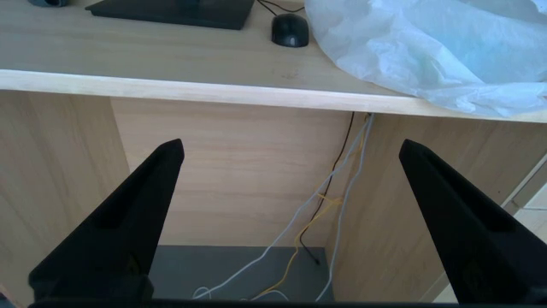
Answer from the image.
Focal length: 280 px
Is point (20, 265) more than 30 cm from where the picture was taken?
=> Yes
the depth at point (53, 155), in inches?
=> 22.3 in
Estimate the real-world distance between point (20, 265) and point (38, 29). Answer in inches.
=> 17.1 in
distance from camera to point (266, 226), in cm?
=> 109.7 cm
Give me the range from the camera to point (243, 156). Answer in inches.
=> 34.7 in
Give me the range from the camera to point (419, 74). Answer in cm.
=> 26.3 cm
